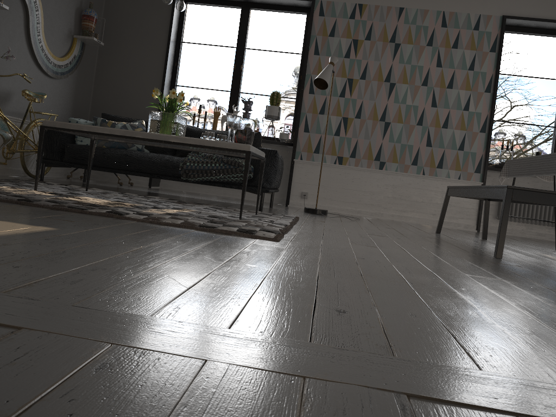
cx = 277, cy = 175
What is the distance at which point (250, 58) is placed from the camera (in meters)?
37.6

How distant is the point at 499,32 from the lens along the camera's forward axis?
19.0 feet

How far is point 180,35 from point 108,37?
36.9 inches

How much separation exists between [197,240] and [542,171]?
10.0 feet

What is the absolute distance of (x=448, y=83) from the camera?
230 inches

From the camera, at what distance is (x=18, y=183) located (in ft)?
12.1

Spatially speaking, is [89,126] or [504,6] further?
[504,6]

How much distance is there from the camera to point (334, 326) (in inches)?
41.1

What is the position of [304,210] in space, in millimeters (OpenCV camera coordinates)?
(288, 378, 5146)

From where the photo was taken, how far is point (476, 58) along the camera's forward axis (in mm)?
5824

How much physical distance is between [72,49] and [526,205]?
579cm

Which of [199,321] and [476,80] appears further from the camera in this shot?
[476,80]

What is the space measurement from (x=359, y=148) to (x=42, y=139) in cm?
375

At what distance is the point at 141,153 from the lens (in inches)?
180

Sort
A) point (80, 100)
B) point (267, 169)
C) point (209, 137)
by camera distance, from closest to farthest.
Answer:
point (209, 137)
point (267, 169)
point (80, 100)

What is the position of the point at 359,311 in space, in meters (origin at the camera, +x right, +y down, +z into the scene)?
(0.20, 0.34, 1.20)

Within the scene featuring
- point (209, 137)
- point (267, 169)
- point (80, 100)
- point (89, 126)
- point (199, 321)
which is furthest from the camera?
point (80, 100)

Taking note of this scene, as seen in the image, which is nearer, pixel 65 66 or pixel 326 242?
pixel 326 242

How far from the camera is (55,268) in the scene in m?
1.24

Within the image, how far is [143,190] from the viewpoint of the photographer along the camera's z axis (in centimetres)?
532

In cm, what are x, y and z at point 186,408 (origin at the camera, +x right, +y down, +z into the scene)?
(-11, 29, 60)

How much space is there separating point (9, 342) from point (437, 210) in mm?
5608

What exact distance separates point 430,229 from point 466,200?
44.6 inches
